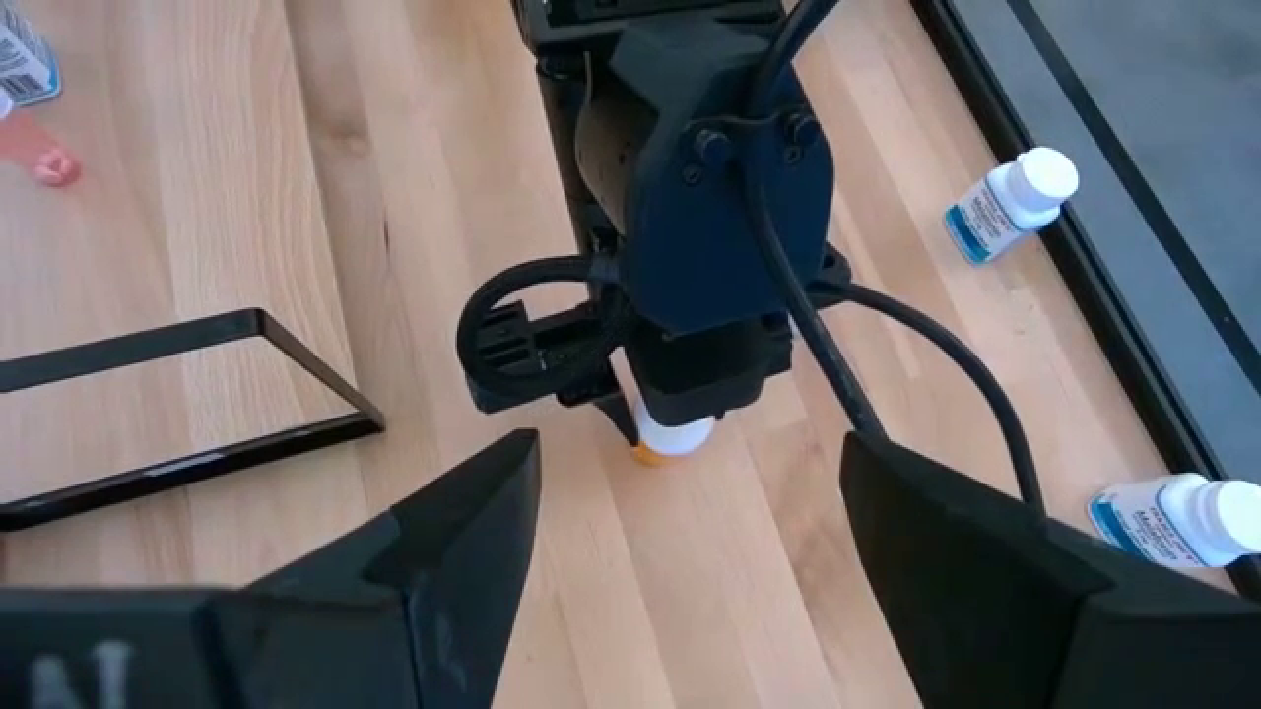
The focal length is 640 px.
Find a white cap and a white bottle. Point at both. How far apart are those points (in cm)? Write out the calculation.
White cap: at (1045, 180), depth ≈ 42.0 cm
White bottle: at (1009, 205), depth ≈ 43.5 cm
Difference across the image ≈ 2.1 cm
Depth difference = 43.5 - 42.0 = 1.5 cm
Total distance = √(difference across the image² + depth difference²) = √(2.1² + 1.5²) = 2.6 cm
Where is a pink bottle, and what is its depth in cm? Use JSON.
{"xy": [32, 148], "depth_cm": 34.8}
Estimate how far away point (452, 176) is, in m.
0.45
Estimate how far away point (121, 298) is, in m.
0.35
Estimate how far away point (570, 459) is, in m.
0.40
